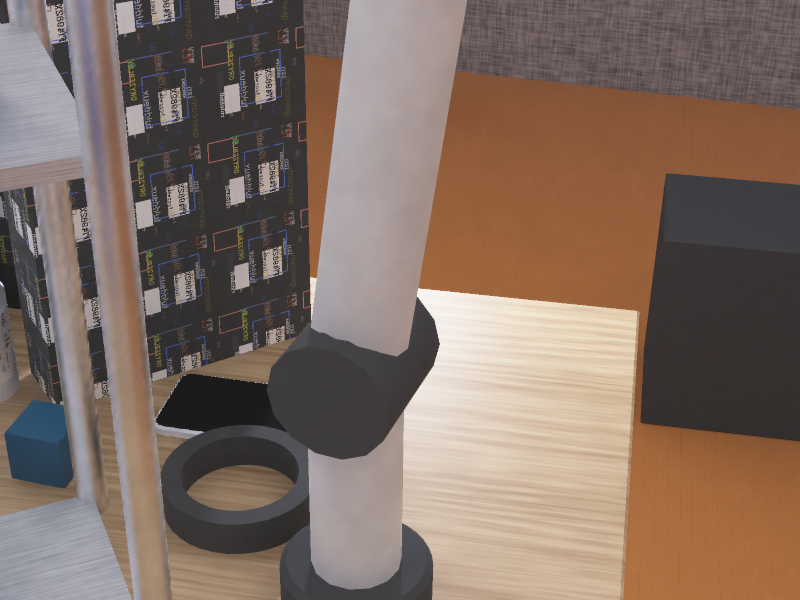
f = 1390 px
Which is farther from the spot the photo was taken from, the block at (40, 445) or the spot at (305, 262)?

The spot at (305, 262)

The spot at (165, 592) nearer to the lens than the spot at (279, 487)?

Yes

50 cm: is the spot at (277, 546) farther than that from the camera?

Yes

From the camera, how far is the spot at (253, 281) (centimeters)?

102.7 cm

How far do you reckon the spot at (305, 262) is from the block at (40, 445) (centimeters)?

24.9 cm

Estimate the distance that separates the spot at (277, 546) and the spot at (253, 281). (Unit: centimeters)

23.2 cm

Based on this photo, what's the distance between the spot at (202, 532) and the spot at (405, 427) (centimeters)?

18.1 cm

